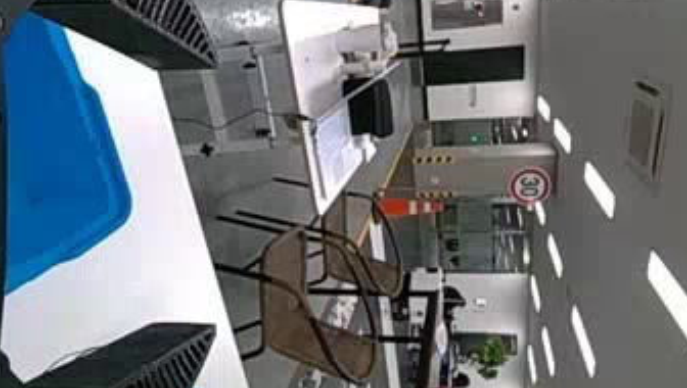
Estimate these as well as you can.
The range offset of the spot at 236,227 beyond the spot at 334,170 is 0.8 m.
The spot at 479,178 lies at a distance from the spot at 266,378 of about 6.7 m.
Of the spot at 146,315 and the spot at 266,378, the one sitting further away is the spot at 266,378.
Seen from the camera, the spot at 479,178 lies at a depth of 8.3 m.
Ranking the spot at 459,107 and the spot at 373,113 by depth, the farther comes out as the spot at 459,107.
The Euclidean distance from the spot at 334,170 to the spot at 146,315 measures 0.9 m.
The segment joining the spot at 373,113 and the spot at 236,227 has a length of 1.0 m.
